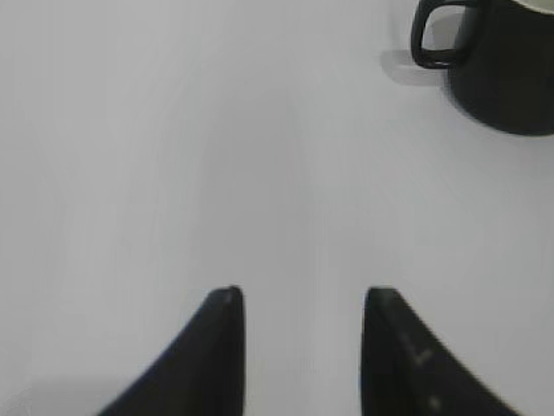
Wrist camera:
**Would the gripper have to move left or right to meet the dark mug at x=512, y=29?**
right

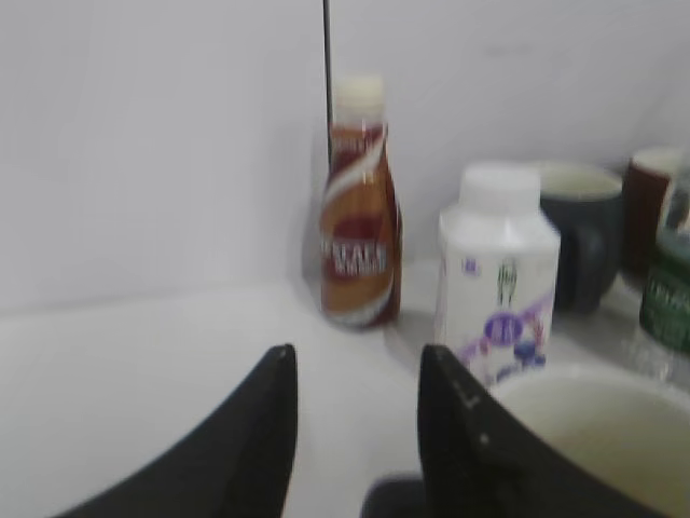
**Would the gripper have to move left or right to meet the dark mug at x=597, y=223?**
right

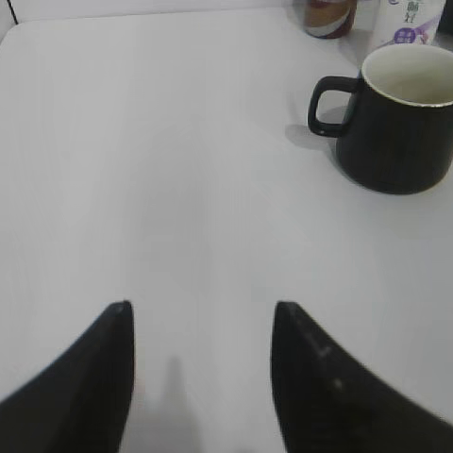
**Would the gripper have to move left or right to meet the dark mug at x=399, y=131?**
right

